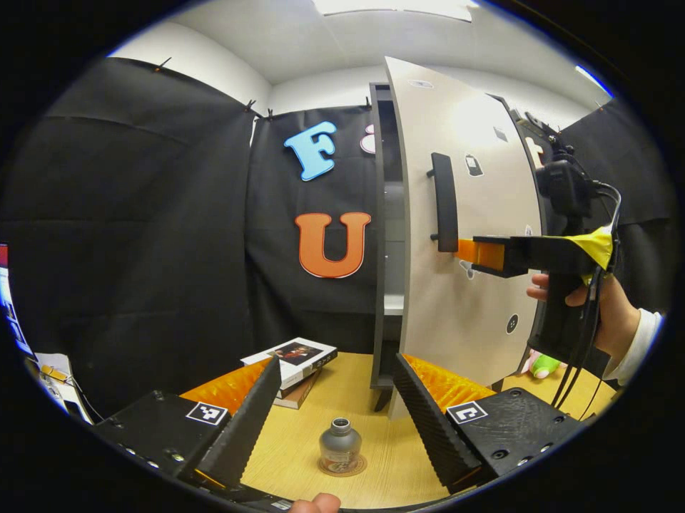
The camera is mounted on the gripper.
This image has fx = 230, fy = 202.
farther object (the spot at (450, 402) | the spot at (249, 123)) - The spot at (249, 123)
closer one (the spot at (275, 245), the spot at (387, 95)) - The spot at (387, 95)
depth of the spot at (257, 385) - 10.1 cm
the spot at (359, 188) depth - 90.0 cm
